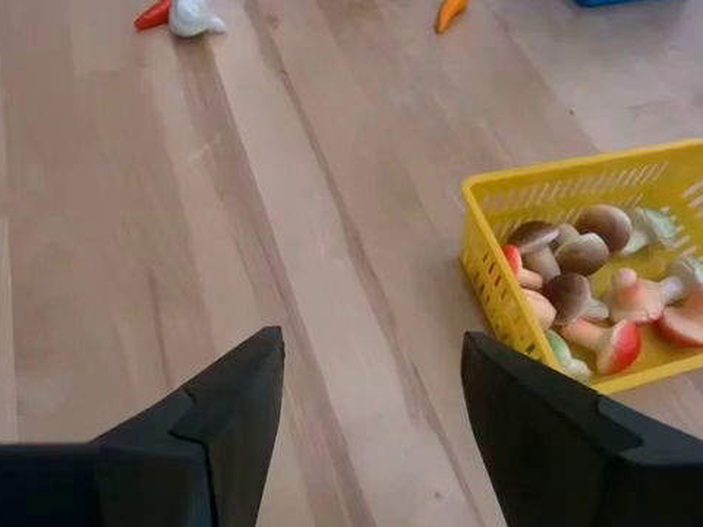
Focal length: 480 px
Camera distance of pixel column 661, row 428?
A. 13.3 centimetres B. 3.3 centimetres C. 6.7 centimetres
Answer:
C.
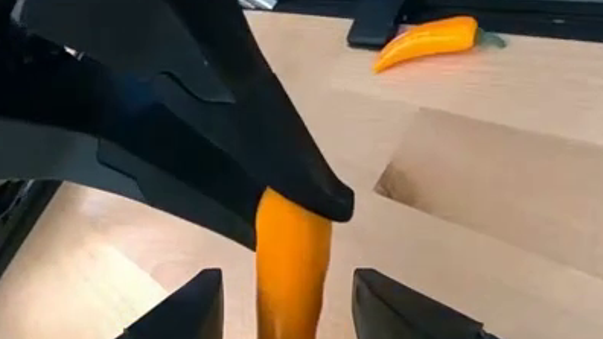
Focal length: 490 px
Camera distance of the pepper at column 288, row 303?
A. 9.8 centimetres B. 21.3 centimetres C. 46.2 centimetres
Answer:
A.
